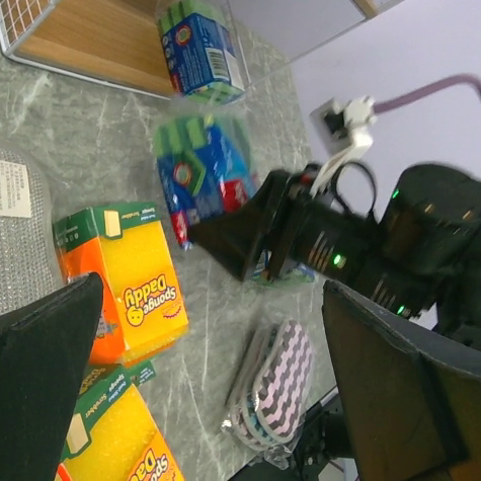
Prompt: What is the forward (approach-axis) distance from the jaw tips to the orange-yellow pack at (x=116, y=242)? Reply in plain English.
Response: Still 0.116 m.

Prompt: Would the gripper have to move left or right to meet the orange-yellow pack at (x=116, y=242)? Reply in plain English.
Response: Going by the photo, left.

